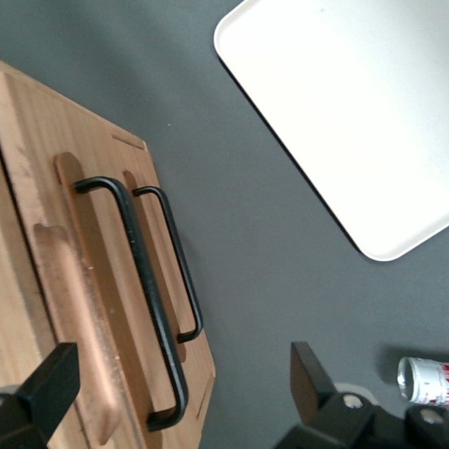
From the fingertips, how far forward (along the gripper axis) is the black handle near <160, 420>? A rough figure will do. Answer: 7 cm.
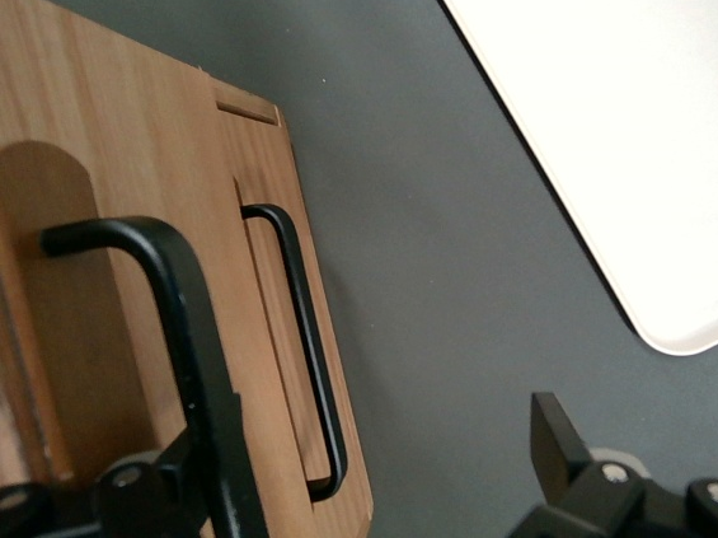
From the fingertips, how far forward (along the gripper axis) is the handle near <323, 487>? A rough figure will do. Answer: 10 cm.
